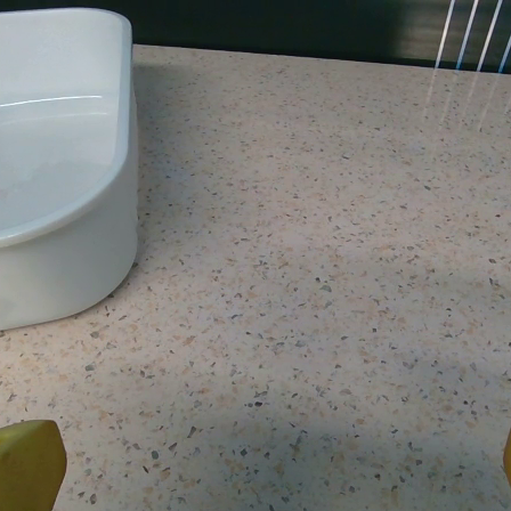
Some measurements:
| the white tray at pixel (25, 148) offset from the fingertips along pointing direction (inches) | 9.3 |
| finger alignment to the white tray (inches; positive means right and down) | (-6.7, -0.7) |
